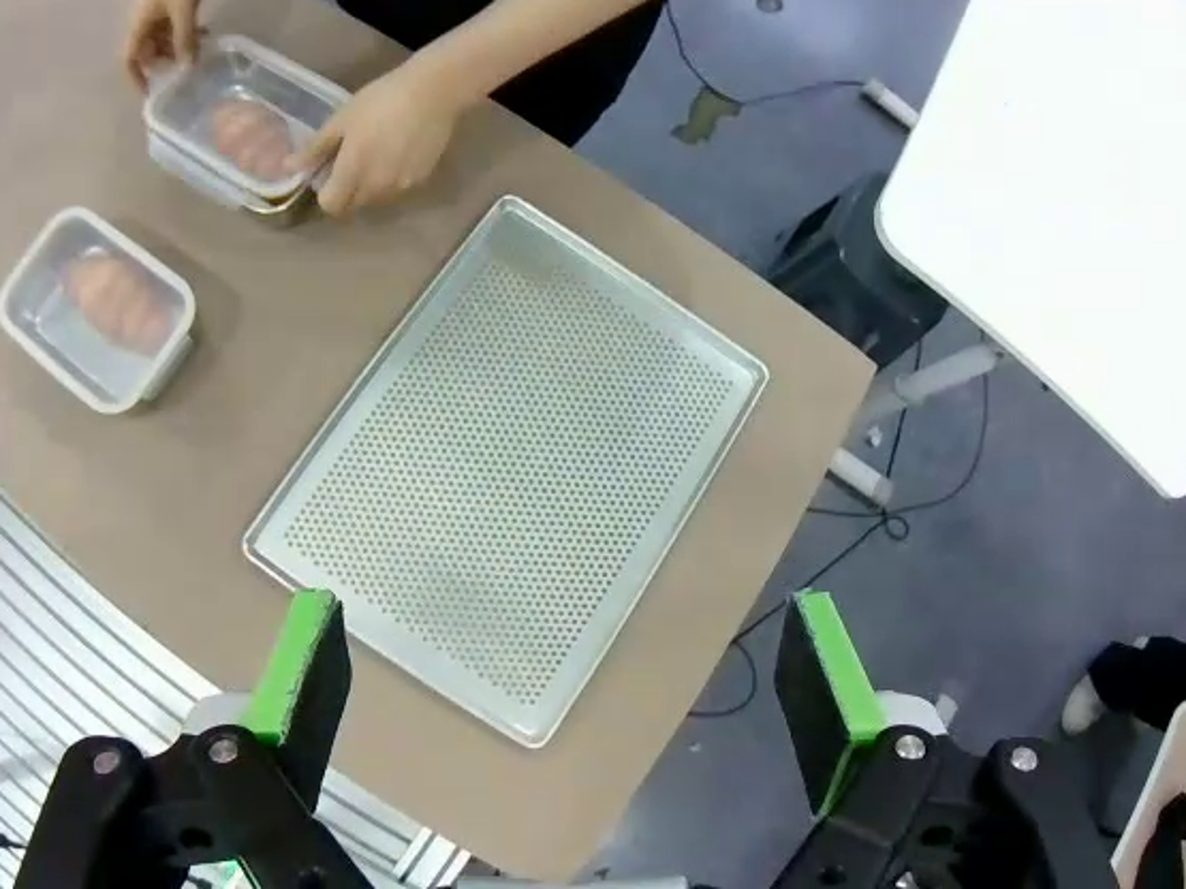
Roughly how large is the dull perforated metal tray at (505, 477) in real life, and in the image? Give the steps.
Actual span ≈ 40.9 cm
Edges: (385, 654), (640, 278)
Span in the image = sqrt((640 - 385)^2 + (654 - 278)^2) = 454 px
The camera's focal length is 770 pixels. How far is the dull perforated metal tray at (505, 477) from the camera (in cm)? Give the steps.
Depth = focal length * actual span / span in the image = 770 * 40.9 / 454 = 69.4 cm
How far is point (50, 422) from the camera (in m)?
0.610
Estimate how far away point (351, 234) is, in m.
0.694
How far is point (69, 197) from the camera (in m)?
0.658
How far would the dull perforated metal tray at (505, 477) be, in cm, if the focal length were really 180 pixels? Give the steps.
Depth = focal length * actual span / span in the image = 180 * 40.9 / 454 = 16.2 cm
